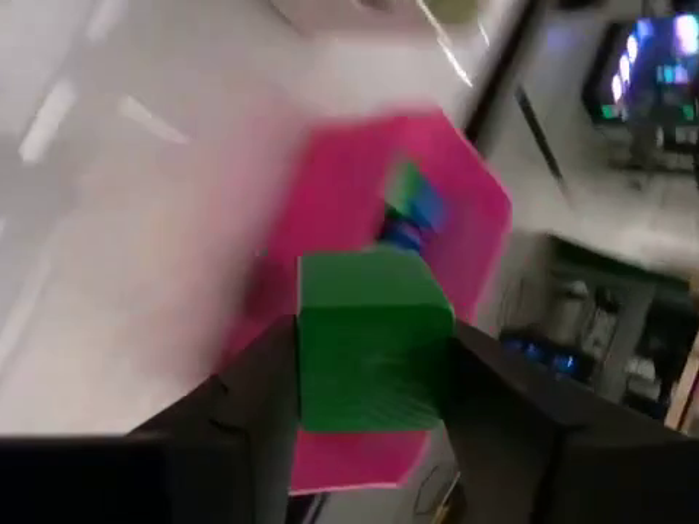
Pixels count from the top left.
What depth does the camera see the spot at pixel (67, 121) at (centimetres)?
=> 16.6
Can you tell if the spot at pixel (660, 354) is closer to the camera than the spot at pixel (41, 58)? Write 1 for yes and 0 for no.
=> 0
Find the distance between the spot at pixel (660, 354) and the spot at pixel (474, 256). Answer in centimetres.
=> 282.9
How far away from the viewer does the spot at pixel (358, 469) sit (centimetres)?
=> 25.7
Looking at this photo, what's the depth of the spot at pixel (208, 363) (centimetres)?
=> 24.2
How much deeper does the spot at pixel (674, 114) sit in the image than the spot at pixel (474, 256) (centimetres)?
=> 237.5
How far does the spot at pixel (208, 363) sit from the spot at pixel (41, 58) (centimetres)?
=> 15.5
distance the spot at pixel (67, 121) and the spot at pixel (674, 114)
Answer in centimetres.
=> 321.6
